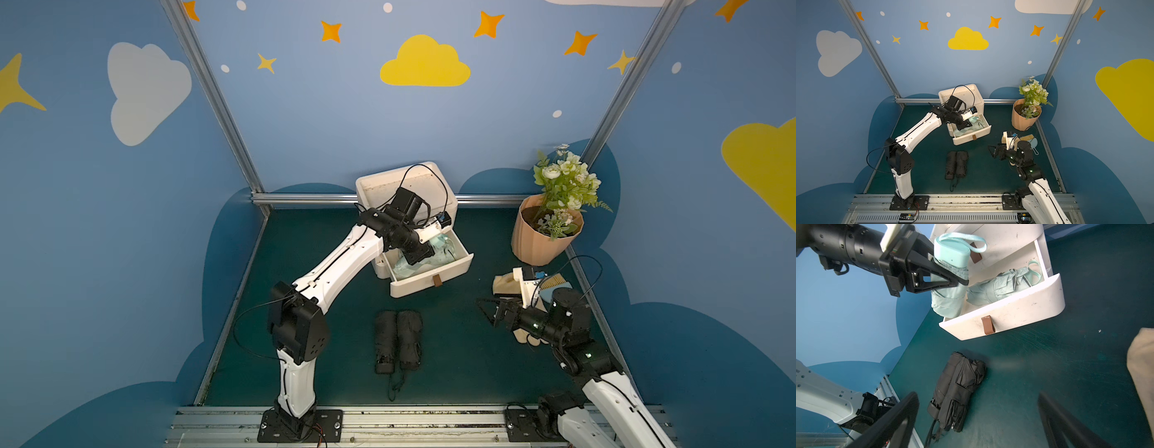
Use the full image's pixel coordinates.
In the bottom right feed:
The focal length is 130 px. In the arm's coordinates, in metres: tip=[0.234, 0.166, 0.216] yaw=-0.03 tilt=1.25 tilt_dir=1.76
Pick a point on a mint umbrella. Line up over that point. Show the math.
Mint umbrella: pixel (949, 301)
Going straight down, the gripper lands at: (1041, 429)
Offset right in the picture ≈ -0.083 m
Offset up in the picture ≈ 0.200 m
Picture right, in the arm's axes = (cos(yaw), sin(yaw)) = (cos(-0.03), sin(-0.03)) = (1.000, -0.030)
Picture up, in the arm's axes = (-sin(yaw), cos(yaw)) = (0.030, 1.000)
Move = offset right * picture right + offset up * picture up = -0.083 * (1.000, -0.030) + 0.200 * (0.030, 1.000) = (-0.077, 0.202) m
Goal = tip + move = (0.234, 0.166) + (-0.077, 0.202) = (0.157, 0.368) m
Length of the move = sqrt((-0.077)^2 + 0.202^2) = 0.216 m
Lined up to begin with (within 0.02 m)? 0.216 >= 0.02, so no
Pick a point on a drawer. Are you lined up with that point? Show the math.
Drawer: pixel (1019, 311)
Going straight down, the gripper lands at: (1041, 429)
Offset right in the picture ≈ 0.037 m (as if seen from straight overhead; perspective puts the point's pixel left of the landing spot)
Offset up in the picture ≈ 0.166 m
Picture right, in the arm's axes = (cos(yaw), sin(yaw)) = (cos(-0.03), sin(-0.03)) = (1.000, -0.030)
Picture up, in the arm's axes = (-sin(yaw), cos(yaw)) = (0.030, 1.000)
Move = offset right * picture right + offset up * picture up = 0.037 * (1.000, -0.030) + 0.166 * (0.030, 1.000) = (0.042, 0.165) m
Goal = tip + move = (0.234, 0.166) + (0.042, 0.165) = (0.276, 0.331) m
Length of the move = sqrt(0.042^2 + 0.165^2) = 0.170 m
Lined up (within 0.02 m)? 0.170 >= 0.02, so no
